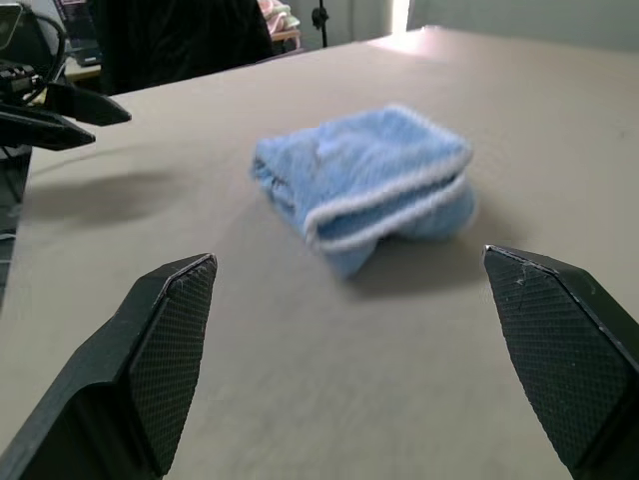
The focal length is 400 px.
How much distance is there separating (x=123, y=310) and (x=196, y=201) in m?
0.260

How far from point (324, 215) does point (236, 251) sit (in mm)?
78

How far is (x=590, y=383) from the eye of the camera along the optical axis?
0.210 ft

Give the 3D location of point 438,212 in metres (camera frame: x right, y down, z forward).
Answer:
(0.068, -0.014, 0.214)

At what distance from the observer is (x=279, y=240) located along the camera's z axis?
26.2 centimetres

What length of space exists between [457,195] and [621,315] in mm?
153

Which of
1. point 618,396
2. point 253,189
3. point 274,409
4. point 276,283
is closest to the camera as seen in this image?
point 618,396

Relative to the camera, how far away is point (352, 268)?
218 millimetres

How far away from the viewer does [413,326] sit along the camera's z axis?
19.0 centimetres

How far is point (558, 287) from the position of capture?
0.240 ft

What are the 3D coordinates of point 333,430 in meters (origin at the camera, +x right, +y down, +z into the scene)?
(0.008, 0.076, 0.155)

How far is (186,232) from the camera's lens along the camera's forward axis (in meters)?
0.285

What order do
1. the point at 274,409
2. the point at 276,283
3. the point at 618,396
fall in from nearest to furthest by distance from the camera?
the point at 618,396 → the point at 274,409 → the point at 276,283

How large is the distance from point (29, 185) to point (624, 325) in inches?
18.72

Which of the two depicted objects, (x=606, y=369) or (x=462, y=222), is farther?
(x=462, y=222)

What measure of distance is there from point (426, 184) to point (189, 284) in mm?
162

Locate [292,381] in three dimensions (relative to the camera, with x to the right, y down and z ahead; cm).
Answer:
(-1.0, 6.3, 17.5)

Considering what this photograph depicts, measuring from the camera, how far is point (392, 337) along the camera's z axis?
0.187 metres

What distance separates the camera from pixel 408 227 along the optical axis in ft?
0.710

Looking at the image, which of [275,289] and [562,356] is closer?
[562,356]

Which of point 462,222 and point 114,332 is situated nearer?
point 114,332

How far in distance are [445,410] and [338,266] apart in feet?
0.302

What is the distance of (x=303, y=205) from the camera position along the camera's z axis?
237 mm
